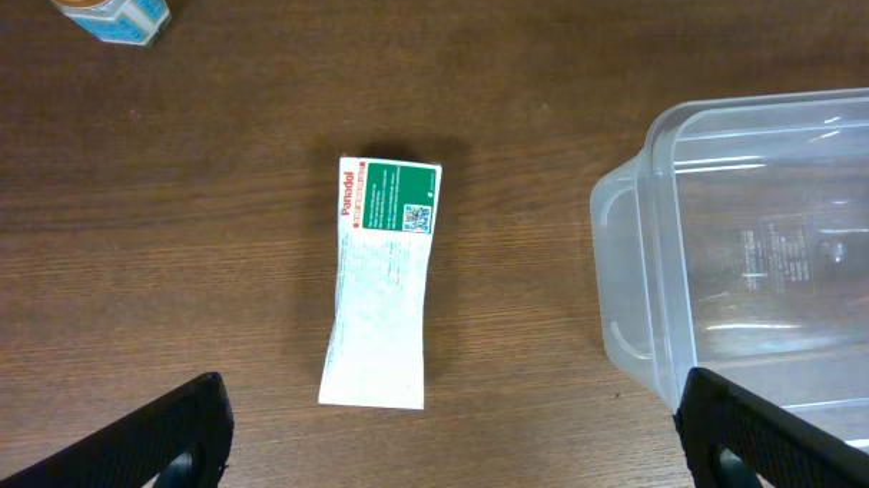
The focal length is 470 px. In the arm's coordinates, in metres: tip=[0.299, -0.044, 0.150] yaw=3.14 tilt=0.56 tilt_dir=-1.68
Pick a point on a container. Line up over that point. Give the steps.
Container: at (755, 213)
Where the gripper would land: (438, 321)
Error right in the picture ≈ 0.187 m
Error up in the picture ≈ 0.063 m
Picture right, in the arm's axes = (cos(yaw), sin(yaw)) = (cos(3.14), sin(3.14)) = (-1.000, 0.002)
Picture up, in the arm's axes = (-sin(yaw), cos(yaw)) = (-0.002, -1.000)
Move = error right * picture right + error up * picture up = 0.187 * (-1.000, 0.002) + 0.063 * (-0.002, -1.000) = (-0.187, -0.063) m
Goal = tip + move = (0.299, -0.044) + (-0.187, -0.063) = (0.112, -0.107) m
Length of the move = sqrt((-0.187)^2 + (-0.063)^2) = 0.197 m
Lined up already (within 0.02 m)? 0.197 >= 0.02, so no
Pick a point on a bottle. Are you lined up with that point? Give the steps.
Bottle: at (112, 2)
Where the gripper would land: (438, 321)
Error right in the picture ≈ -0.157 m
Error up in the picture ≈ 0.153 m
Picture right, in the arm's axes = (cos(yaw), sin(yaw)) = (cos(3.14), sin(3.14)) = (-1.000, 0.002)
Picture up, in the arm's axes = (-sin(yaw), cos(yaw)) = (-0.002, -1.000)
Move = error right * picture right + error up * picture up = -0.157 * (-1.000, 0.002) + 0.153 * (-0.002, -1.000) = (0.157, -0.153) m
Goal = tip + move = (0.299, -0.044) + (0.157, -0.153) = (0.456, -0.197) m
Length of the move = sqrt(0.157^2 + (-0.153)^2) = 0.219 m
Lined up (within 0.02 m)? 0.219 >= 0.02, so no
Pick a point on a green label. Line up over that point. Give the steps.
Green label: at (398, 185)
Where the gripper would land: (438, 321)
Error right in the picture ≈ -0.021 m
Error up in the picture ≈ 0.070 m
Picture right, in the arm's axes = (cos(yaw), sin(yaw)) = (cos(3.14), sin(3.14)) = (-1.000, 0.002)
Picture up, in the arm's axes = (-sin(yaw), cos(yaw)) = (-0.002, -1.000)
Move = error right * picture right + error up * picture up = -0.021 * (-1.000, 0.002) + 0.070 * (-0.002, -1.000) = (0.021, -0.070) m
Goal = tip + move = (0.299, -0.044) + (0.021, -0.070) = (0.320, -0.114) m
Length of the move = sqrt(0.021^2 + (-0.070)^2) = 0.073 m
Lined up already (within 0.02 m)? 0.073 >= 0.02, so no
